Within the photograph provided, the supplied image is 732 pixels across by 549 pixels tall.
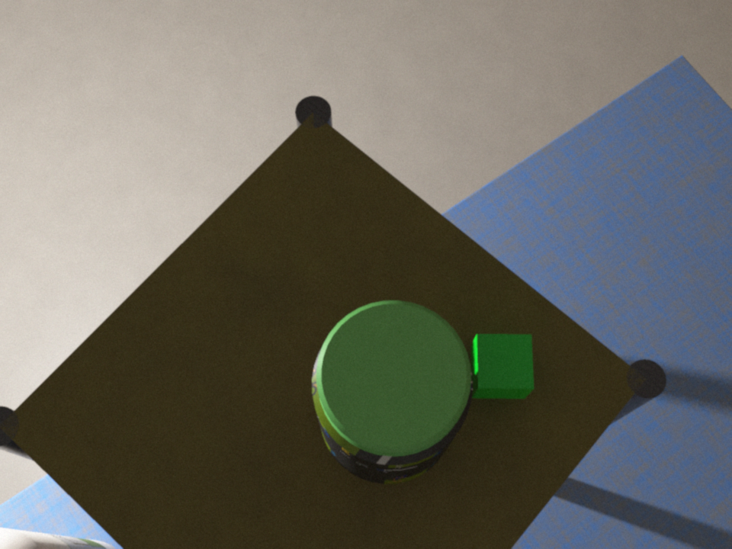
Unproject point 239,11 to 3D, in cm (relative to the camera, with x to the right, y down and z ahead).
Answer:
(-24.1, -50.2, 176.3)

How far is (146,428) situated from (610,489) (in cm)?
54.7

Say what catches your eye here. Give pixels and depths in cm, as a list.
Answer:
- jar (391, 390): 35.8 cm

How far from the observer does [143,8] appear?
176.4cm

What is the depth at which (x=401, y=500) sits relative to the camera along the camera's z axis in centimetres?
44.9

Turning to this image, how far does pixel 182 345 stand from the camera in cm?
47.3

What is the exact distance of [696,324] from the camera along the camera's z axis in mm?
920

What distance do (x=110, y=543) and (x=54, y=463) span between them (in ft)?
1.43

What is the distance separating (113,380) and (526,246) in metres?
0.57

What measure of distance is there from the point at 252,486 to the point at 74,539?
0.37 m

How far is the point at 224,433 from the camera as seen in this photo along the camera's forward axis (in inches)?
18.06

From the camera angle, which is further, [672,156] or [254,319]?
[672,156]

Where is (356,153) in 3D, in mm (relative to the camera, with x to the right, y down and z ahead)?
(-5, -66, 506)

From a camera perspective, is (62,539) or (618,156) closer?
(62,539)

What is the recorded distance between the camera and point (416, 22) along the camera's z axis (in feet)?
5.76

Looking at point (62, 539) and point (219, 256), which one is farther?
point (62, 539)

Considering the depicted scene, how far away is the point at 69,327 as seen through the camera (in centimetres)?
156.9

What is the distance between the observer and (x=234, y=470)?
453 millimetres
